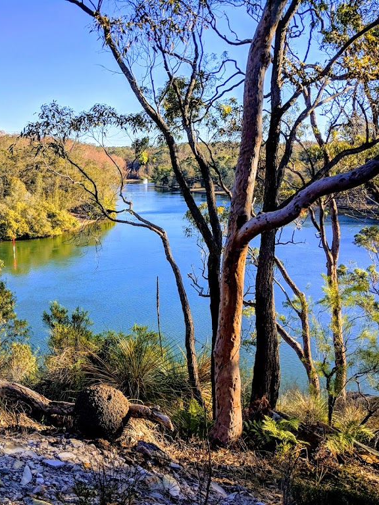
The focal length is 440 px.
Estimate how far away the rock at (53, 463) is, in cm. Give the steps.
Endpoints: (43, 462), (65, 464)
Physical size ≈ 11.0 cm
Size in pixels = √((65 - 43)² + (464 - 462)²) = 22 px
Distance = focal length × physical size / size in pixels = 440 × 11.0 / 22 = 220.0 cm
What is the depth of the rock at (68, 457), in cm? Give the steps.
Endpoints: (56, 456), (76, 457)
Physical size ≈ 10.5 cm
Size in pixels = √((76 - 56)² + (457 - 456)²) = 20 px
Distance = focal length × physical size / size in pixels = 440 × 10.5 / 20 = 231.0 cm
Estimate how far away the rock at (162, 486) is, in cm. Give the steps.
Endpoints: (144, 478), (180, 490)
Physical size ≈ 19.4 cm
Size in pixels = √((180 - 144)² + (490 - 478)²) = 38 px
Distance = focal length × physical size / size in pixels = 440 × 19.4 / 38 = 224.6 cm
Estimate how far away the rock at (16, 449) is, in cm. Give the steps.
Endpoints: (3, 448), (28, 448)
Physical size ≈ 13.3 cm
Size in pixels = 28 - 3 = 25 px
Distance = focal length × physical size / size in pixels = 440 × 13.3 / 25 = 234.1 cm
